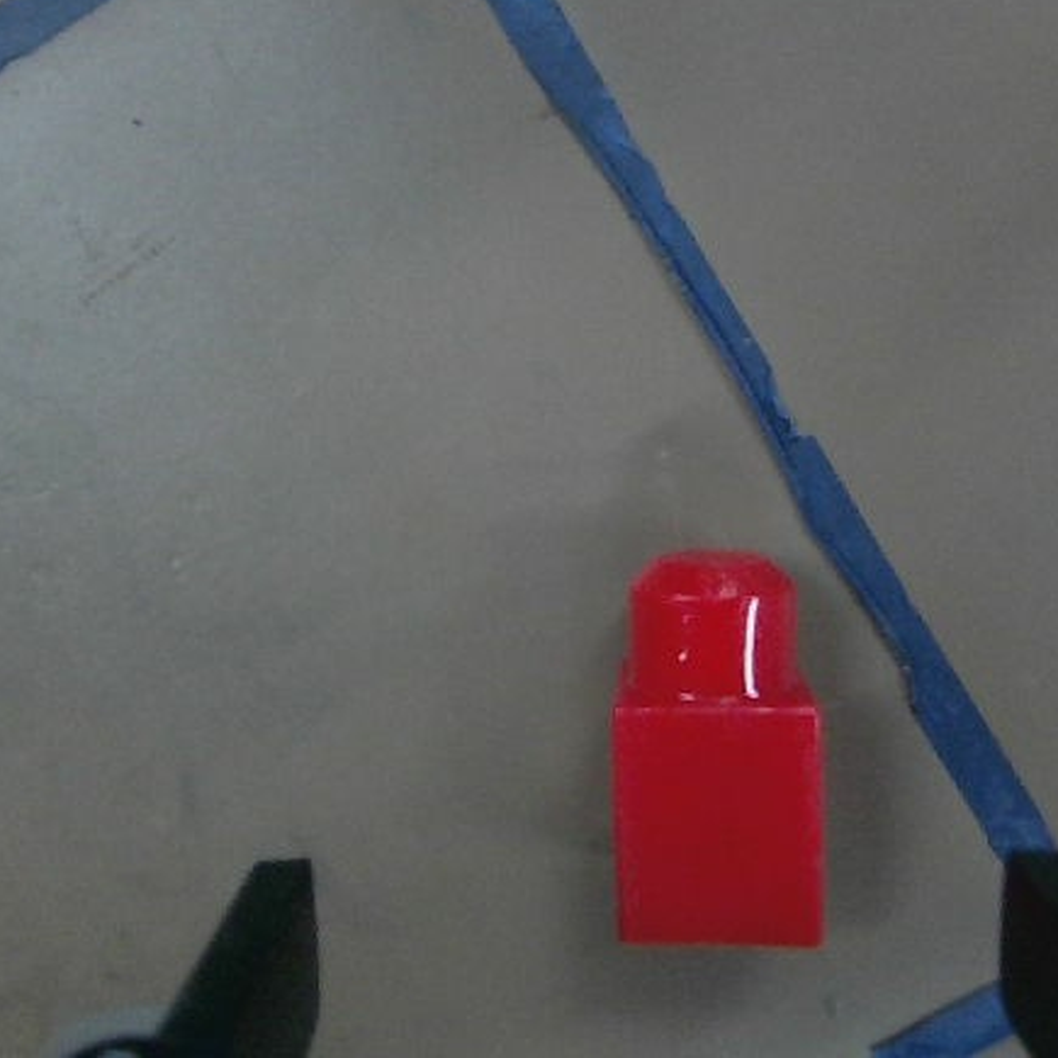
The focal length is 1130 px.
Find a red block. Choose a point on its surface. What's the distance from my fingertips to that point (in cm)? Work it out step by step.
Where the fingertips would meet: pixel (652, 881), depth ≈ 16.0 cm
Red block: pixel (718, 777), depth ≈ 16.8 cm
Ahead = object depth - fingertip depth = 16.8 - 16.0 = 0.8 cm
Right of the fingertips ≈ 1.0 cm
Down from the fingertips ≈ -1.3 cm
Distance = √(ahead² + right² + down²) = √(0.8² + 1.0² + (-1.3)²) = 1.8 cm
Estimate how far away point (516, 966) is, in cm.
20.5
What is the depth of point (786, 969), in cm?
20.1
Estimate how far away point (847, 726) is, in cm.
19.6
